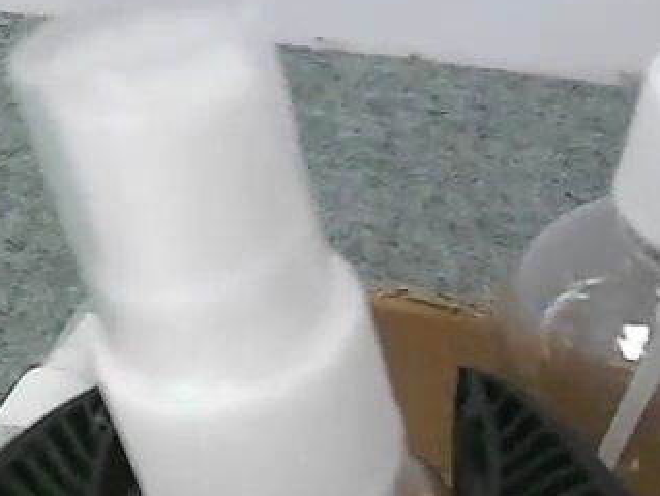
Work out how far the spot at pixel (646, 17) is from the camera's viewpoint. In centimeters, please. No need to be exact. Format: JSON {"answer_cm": 28}
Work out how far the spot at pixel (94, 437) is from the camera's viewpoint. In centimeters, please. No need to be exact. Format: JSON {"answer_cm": 10}
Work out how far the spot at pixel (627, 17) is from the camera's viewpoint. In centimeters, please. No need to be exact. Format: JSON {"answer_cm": 28}
